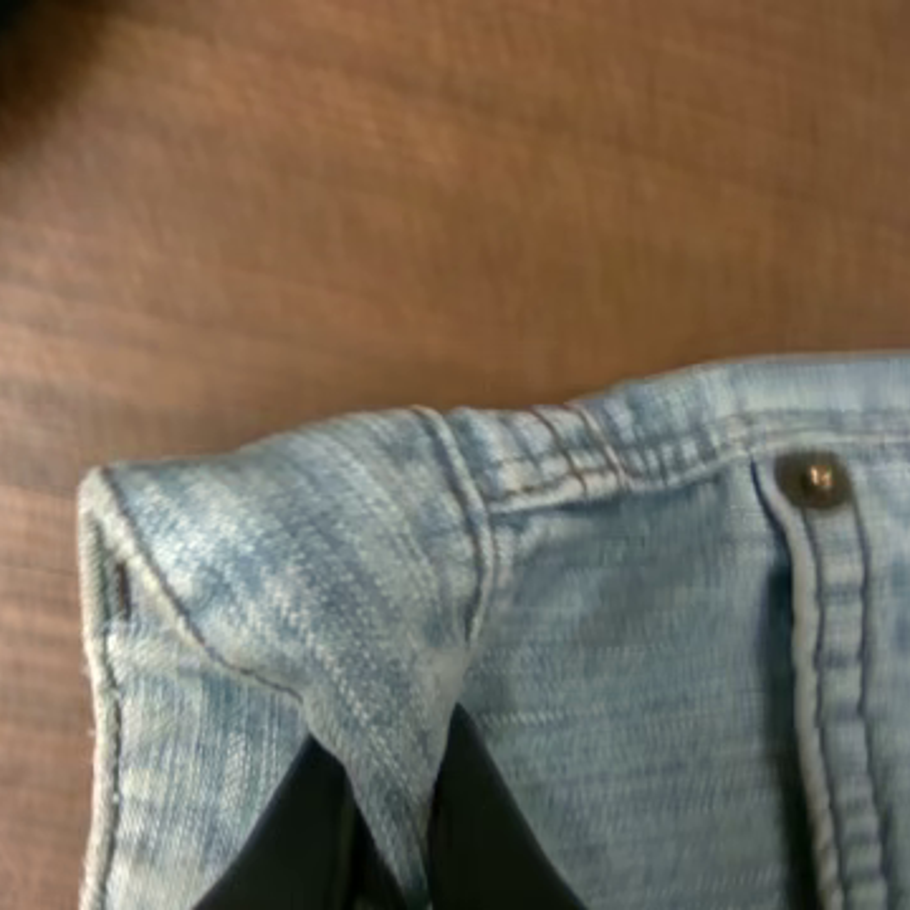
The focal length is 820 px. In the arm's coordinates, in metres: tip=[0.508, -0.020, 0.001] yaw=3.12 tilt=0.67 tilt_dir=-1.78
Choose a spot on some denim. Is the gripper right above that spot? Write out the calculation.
Denim: pixel (853, 706)
Spot straight below the gripper: (382, 733)
Gap right in the image ≈ 0.068 m
Gap up in the image ≈ 0.002 m
Image right, in the arm's axes = (cos(yaw), sin(yaw)) = (cos(3.12), sin(3.12)) = (-1.000, 0.022)
Image up, in the arm's axes = (-sin(yaw), cos(yaw)) = (-0.022, -1.000)
Move = gap right × image right + gap up × image up = 0.068 × (-1.000, 0.022) + 0.002 × (-0.022, -1.000) = (-0.068, -0.001) m
New position = tip + move = (0.508, -0.020) + (-0.068, -0.001) = (0.440, -0.021) m
Distance to move = √((-0.068)² + (-0.001)²) = 0.068 m
Lined up (within 0.02 m)? 0.068 ≥ 0.02, so no
